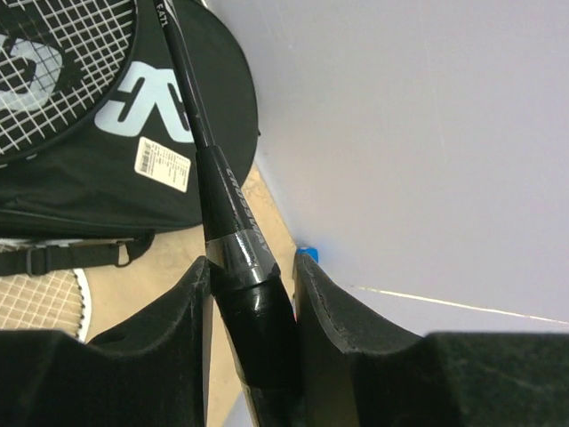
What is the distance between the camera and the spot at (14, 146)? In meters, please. The depth is 0.253 meters.
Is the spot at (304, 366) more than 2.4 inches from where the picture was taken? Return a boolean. true
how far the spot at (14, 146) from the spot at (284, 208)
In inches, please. Estimated: 15.0 inches.
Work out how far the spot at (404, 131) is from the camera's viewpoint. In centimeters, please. I'd say 40.5 centimeters.
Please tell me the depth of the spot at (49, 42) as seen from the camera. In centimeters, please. The spot at (49, 42) sits about 26.8 centimeters away.
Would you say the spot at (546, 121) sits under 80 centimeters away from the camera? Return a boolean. true
